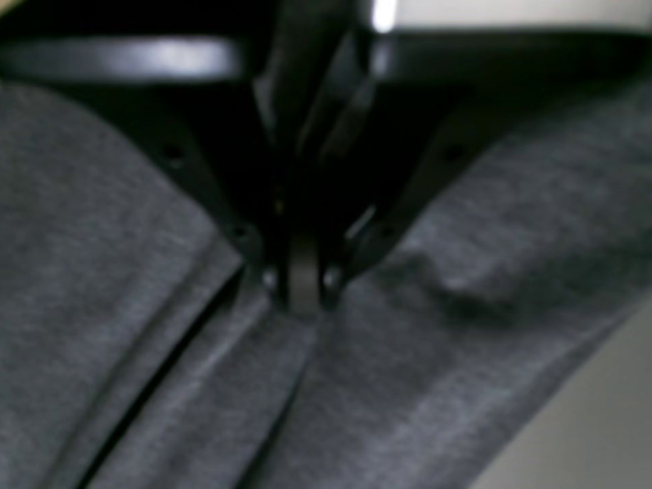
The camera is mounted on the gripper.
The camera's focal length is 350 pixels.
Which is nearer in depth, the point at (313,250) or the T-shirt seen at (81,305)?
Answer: the point at (313,250)
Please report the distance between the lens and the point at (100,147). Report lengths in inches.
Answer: 4.5 in
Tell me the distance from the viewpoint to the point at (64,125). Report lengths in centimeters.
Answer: 11.5 cm
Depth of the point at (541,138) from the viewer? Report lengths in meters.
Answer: 0.115 m
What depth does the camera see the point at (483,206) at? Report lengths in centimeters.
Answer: 11.6 cm
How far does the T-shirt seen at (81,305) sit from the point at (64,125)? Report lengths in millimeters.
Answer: 60 mm
